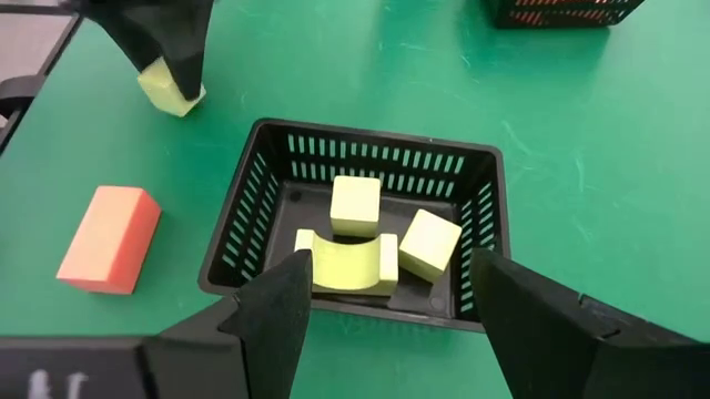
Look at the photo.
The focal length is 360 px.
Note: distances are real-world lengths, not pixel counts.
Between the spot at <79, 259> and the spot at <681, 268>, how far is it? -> 0.371 meters
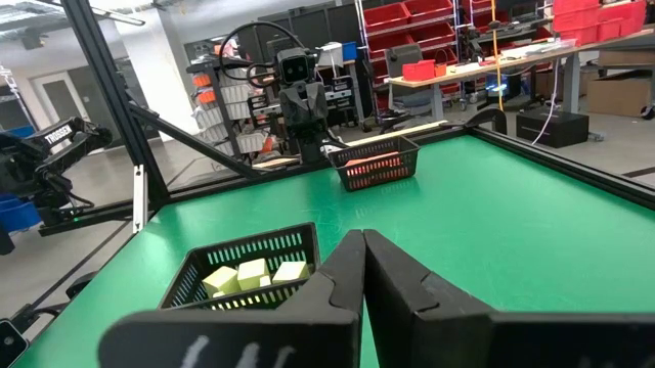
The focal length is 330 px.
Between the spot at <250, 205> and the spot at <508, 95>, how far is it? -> 3.932 meters
